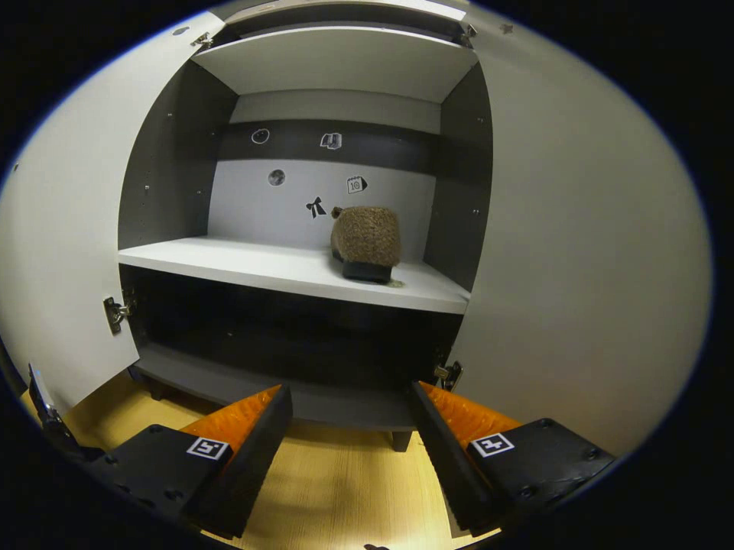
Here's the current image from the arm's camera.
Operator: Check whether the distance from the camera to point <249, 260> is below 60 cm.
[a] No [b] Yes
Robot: b
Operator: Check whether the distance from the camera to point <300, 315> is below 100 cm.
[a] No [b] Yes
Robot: b
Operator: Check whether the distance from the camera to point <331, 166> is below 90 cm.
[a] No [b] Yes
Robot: b
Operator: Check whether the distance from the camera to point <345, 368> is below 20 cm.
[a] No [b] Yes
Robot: a
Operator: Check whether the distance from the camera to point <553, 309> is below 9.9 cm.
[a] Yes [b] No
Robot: b
